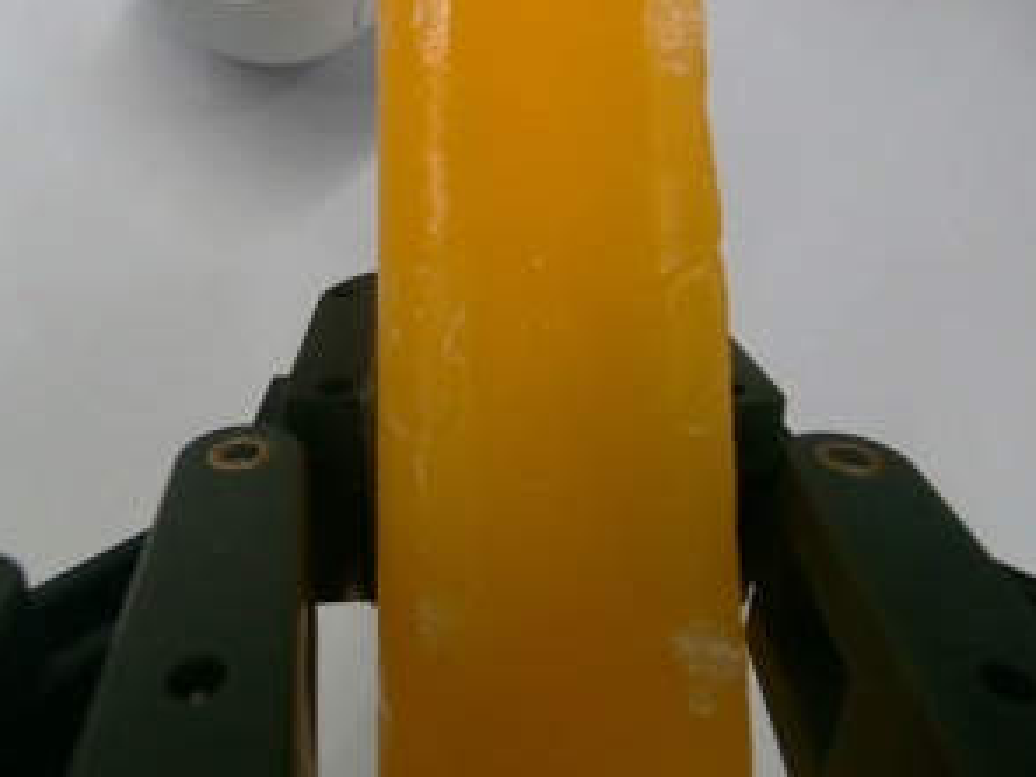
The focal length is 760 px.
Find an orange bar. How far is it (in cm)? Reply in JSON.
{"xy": [561, 638], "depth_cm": 7.0}
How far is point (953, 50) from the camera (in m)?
0.254
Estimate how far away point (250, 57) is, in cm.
20.2
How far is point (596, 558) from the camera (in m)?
0.071
